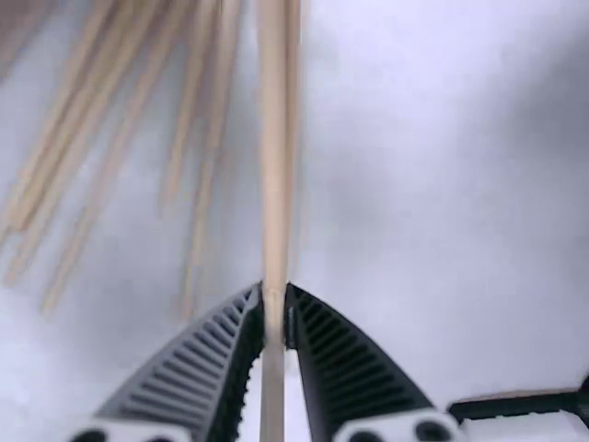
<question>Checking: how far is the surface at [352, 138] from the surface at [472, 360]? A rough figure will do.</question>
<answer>12 cm</answer>
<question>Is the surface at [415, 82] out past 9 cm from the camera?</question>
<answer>yep</answer>
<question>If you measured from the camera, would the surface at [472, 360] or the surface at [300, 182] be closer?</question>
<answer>the surface at [300, 182]</answer>
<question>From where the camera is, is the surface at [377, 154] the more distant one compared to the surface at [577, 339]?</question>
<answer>nope</answer>
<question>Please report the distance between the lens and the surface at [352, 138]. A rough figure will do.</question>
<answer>16 cm</answer>
